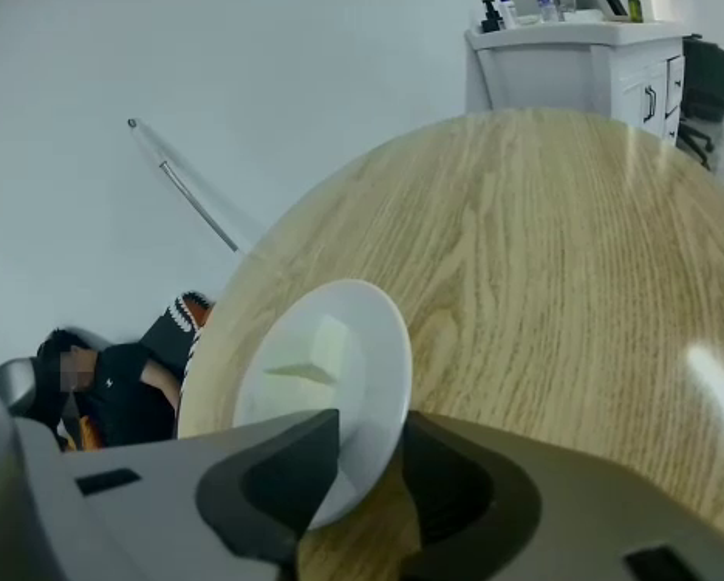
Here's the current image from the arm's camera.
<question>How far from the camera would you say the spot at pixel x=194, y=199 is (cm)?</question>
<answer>Roughly 59.4 cm</answer>
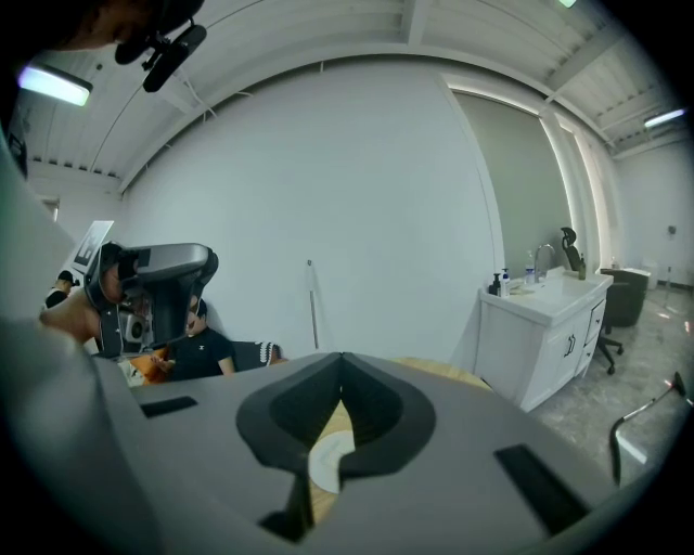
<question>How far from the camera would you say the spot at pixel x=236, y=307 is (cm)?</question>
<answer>Roughly 96.8 cm</answer>
